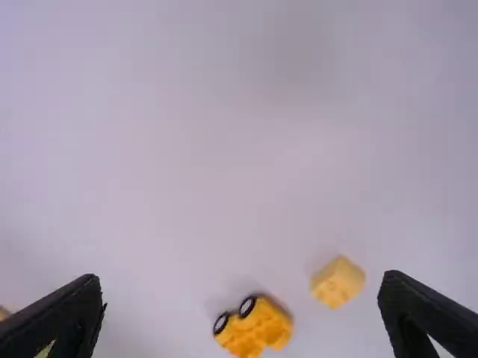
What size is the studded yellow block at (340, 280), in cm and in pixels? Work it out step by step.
True size ≈ 5.1 cm
Edge pixels: (318, 300), (357, 266)
Apparent size = sqrt((357 - 318)^2 + (300 - 266)^2) = 52 px
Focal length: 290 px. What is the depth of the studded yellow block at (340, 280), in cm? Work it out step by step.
Depth = focal length * true size / apparent size = 290 * 5.1 / 52 = 28.4 cm
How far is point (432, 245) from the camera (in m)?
0.264
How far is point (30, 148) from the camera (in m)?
0.318
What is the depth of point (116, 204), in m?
0.323
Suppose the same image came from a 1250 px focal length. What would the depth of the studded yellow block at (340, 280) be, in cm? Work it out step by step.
Depth = focal length * true size / apparent size = 1250 * 5.1 / 52 = 122.6 cm
